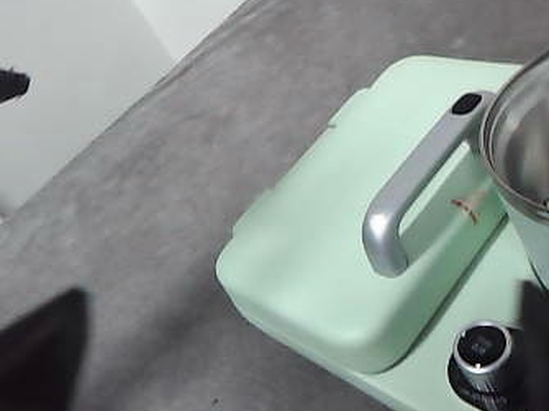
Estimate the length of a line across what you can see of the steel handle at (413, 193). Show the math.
True size ≈ 13.0 cm
Opposite edges: (371, 264), (475, 92)
Size in the image = √((475 - 371)² + (264 - 92)²) = 201 px
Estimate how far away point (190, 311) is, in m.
0.64
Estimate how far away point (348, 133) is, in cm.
57.3
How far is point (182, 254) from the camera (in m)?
0.70
